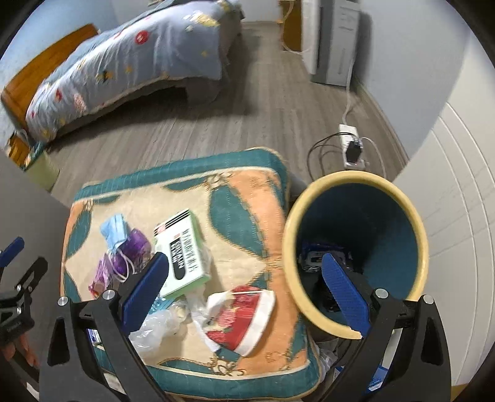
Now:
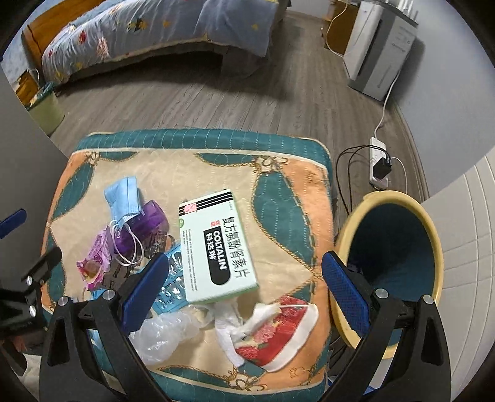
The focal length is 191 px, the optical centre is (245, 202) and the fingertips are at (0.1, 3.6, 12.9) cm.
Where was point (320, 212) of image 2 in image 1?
[267, 209]
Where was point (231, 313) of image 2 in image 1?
[200, 305]
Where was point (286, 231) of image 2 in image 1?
[237, 232]
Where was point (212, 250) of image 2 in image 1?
[174, 256]
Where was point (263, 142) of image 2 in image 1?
[211, 163]
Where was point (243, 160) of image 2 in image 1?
[198, 182]
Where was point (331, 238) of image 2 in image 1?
[281, 230]
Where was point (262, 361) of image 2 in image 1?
[231, 344]
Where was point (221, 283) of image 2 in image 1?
[180, 278]
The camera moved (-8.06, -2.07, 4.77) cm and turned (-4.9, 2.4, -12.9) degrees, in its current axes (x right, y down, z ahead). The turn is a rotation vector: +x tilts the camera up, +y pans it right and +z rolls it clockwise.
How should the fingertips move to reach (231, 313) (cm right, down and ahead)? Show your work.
Match in image 1: (200, 305)
Lens distortion: too large to triangulate
Depth ≈ 17.9 cm
Right of the camera ≈ -1.4 cm
Down from the camera ≈ 11.9 cm
Offset = (right, down, depth) − fingertips = (-1.4, 11.9, 17.9) − (0.1, 3.6, 12.9) = (-1.5, 8.3, 5.0) cm
If I closed now, would that point be between the fingertips? no
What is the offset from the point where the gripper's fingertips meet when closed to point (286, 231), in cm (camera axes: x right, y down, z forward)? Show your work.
Match in image 1: (237, 232)
Lens distortion: small
Without the rotation = (237, 232) rotated by (4.9, -2.4, 12.9) degrees = (224, 212)
Disparity in x = 224 − 286 = -62 px
Pixels from centre = 224 − 245 = -21 px
Depth = (focal length × move right − pixels from centre × move ahead) ÷ disparity = (191 × (-8.06) − (-21) × 4.77) ÷ (-62) = (-1539.46 − (-100.17)) ÷ (-62) = -1439.29 ÷ (-62) = 23.2 cm
Right of the camera ≈ 5.1 cm
Down from the camera ≈ 3.7 cm
Offset = (right, down, depth) − fingertips = (5.1, 3.7, 23.2) − (0.1, 3.6, 12.9) = (5.0, 0.1, 10.3) cm
If I closed now, would that point be between the fingertips? no
